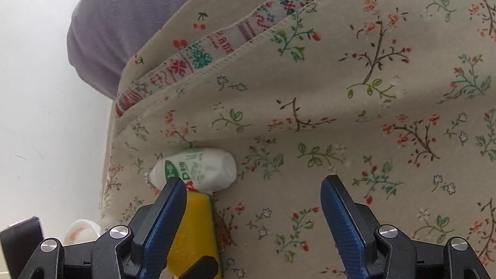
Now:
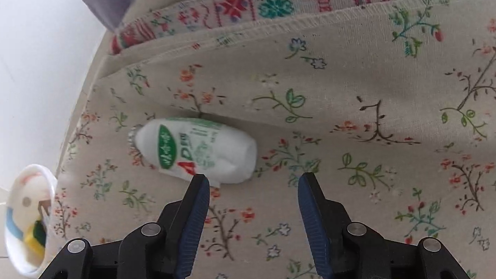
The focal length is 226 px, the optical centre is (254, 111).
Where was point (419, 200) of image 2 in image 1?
[371, 164]
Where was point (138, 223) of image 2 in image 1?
hidden
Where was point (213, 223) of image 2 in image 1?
[218, 220]
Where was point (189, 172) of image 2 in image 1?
[189, 183]
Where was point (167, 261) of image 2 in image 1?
on the gripper
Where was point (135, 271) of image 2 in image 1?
on the gripper
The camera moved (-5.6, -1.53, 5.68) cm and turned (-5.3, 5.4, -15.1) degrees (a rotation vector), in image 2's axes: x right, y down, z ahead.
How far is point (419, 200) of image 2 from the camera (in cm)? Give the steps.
Match in image 1: (371, 164)
Lens distortion: too large to triangulate
Estimated depth ≈ 12.7 cm
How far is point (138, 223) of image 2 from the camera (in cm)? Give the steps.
Match in image 1: hidden, so can't triangulate
Estimated depth ≈ 19.9 cm
